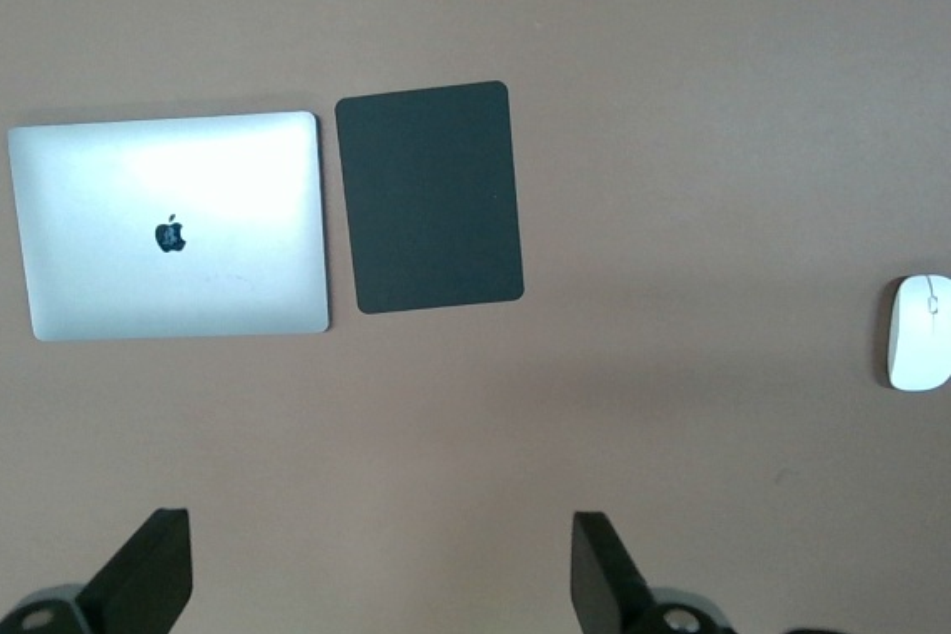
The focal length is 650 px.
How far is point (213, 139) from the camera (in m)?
0.616
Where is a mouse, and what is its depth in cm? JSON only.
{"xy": [918, 333], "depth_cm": 60.4}
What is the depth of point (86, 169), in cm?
62.6
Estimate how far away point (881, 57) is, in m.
0.592
